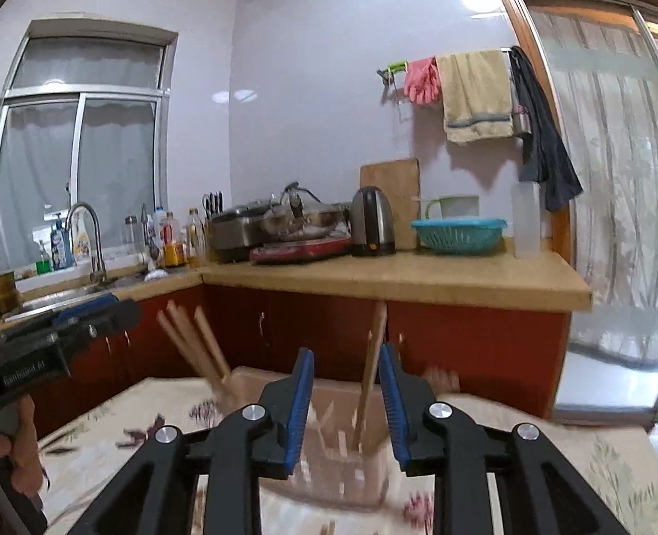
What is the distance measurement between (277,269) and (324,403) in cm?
59.9

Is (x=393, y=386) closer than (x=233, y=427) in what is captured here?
No

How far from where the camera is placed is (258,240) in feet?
3.818

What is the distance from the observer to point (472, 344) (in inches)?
19.69

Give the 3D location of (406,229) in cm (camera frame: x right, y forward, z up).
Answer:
(28.0, 104.1, 14.0)

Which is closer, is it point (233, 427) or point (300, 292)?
point (233, 427)

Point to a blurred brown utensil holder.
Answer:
(343,440)

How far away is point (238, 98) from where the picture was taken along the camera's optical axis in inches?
63.45

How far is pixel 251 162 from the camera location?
1.599 metres

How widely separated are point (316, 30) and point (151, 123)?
1.133 meters

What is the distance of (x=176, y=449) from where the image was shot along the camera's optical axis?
0.062 m

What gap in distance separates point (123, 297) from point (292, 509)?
32.06 inches

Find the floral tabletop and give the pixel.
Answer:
(631,478)

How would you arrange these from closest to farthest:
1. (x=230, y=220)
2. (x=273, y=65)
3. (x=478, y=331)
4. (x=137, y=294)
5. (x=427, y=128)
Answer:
1. (x=478, y=331)
2. (x=137, y=294)
3. (x=427, y=128)
4. (x=230, y=220)
5. (x=273, y=65)

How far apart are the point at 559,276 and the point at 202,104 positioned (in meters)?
1.948

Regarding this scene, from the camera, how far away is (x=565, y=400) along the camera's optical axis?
3.083 feet

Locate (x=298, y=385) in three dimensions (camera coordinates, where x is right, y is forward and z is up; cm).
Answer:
(-1.1, 9.9, -4.2)

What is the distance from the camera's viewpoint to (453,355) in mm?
528

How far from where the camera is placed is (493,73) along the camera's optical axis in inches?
28.83
